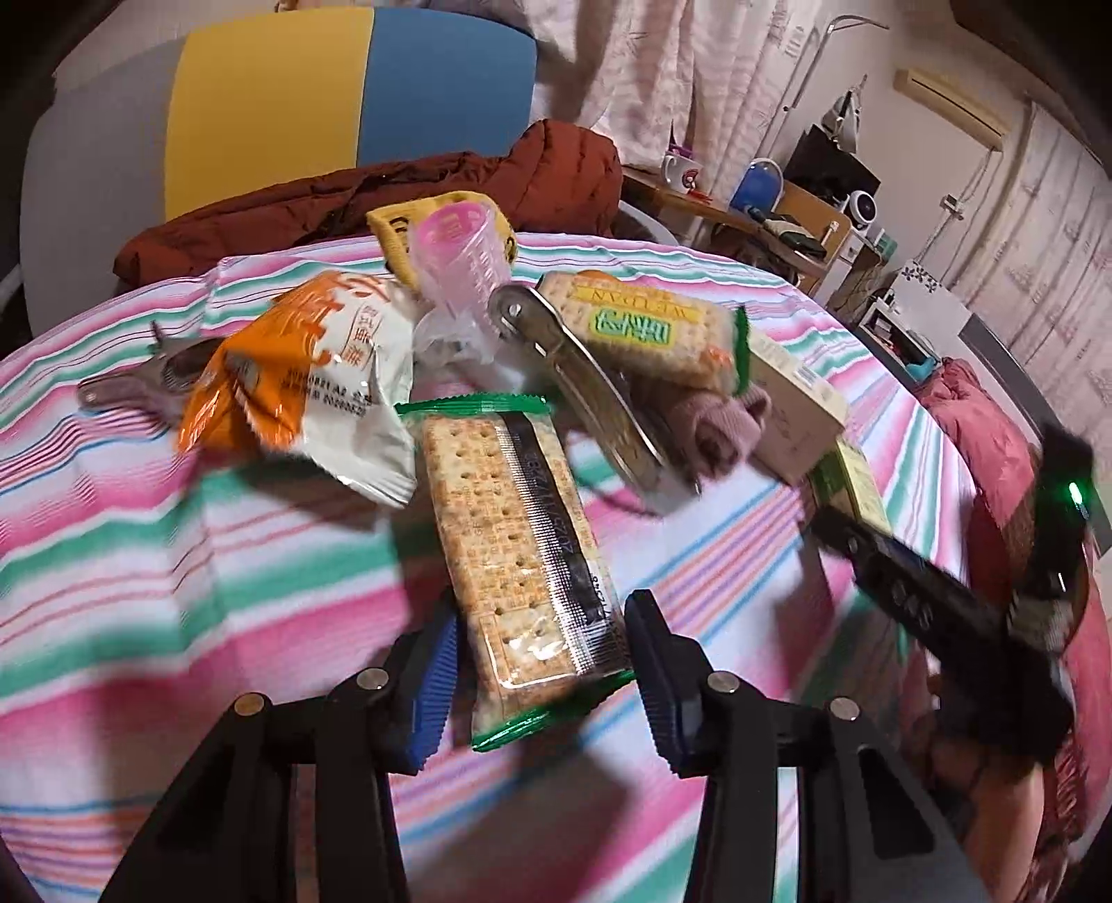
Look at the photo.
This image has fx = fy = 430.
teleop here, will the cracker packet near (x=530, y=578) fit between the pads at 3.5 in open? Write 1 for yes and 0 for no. 1
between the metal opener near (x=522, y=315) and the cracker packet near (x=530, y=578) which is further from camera The metal opener.
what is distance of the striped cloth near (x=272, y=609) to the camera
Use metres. About 0.105 m.
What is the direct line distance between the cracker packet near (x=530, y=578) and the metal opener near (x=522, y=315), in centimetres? Around 9.7 cm.
